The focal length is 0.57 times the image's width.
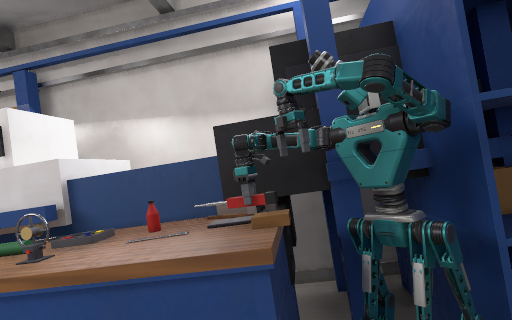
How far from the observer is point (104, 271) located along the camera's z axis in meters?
1.007

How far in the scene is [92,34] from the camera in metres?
3.106

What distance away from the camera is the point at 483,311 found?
1278mm

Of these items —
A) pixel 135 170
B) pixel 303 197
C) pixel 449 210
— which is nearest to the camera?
pixel 449 210

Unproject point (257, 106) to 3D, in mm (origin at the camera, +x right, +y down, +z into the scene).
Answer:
(15, -524, 2913)

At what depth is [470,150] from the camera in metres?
1.186

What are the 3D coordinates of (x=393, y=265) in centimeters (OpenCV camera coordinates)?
(124.4, 95.4, 269.2)

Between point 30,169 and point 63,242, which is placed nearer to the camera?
point 63,242

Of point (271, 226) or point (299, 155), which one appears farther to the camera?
point (299, 155)

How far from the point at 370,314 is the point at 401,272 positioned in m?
1.512

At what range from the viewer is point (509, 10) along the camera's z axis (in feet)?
5.381

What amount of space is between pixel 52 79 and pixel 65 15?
0.700m

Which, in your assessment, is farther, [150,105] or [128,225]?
[150,105]

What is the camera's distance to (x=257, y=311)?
95.0 cm

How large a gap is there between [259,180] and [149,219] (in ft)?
2.099

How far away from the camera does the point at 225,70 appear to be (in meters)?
2.965

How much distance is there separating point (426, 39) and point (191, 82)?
2185 millimetres

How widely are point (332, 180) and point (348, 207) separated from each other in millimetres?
168

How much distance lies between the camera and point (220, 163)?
69.94 inches

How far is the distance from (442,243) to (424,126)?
400mm

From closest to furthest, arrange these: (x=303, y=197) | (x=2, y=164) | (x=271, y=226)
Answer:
(x=271, y=226) < (x=2, y=164) < (x=303, y=197)

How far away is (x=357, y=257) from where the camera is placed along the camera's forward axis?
5.210 ft

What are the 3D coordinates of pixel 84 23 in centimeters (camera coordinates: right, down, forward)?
(-184.4, -146.7, 319.9)
